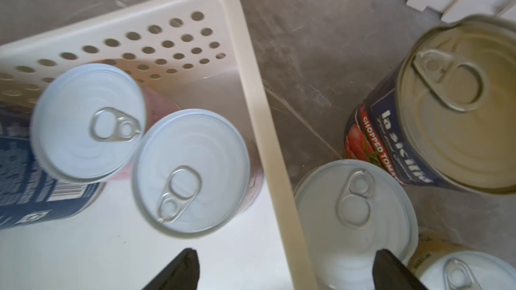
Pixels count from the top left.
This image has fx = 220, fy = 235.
Would the hand remain short of the plain white-lidded can near [354, 205] following a 7 cm forward move along its axis? Answer yes or no.
=> no
Verify: TCP axis passes within 4 cm of the white basket near [202, 71]. Answer yes or no.
=> no
Report the horizontal and vertical correction that brings the gripper in line with the dark tomato can near [469, 119]. Use a full sentence.
=> For the TCP to aim directly at the dark tomato can near [469, 119], the required in-plane correction is 7.9 cm right and 5.2 cm up.
How far across, left or right, is the plain white-lidded can near [354, 205] from the jaws? Use a full sentence.
=> Measured sideways from the fingers, the position of the plain white-lidded can near [354, 205] is 4.3 cm right.
how far forward must the claw go to be level with the white basket near [202, 71]
Use a full sentence.
=> The gripper's remaining advance to be level with the white basket near [202, 71] is 14.6 cm.
How far away from the viewer does the dark tomato can near [469, 119] sit? Use a full sentence.
=> Along the camera's viewing axis, the dark tomato can near [469, 119] is 9.3 cm out.
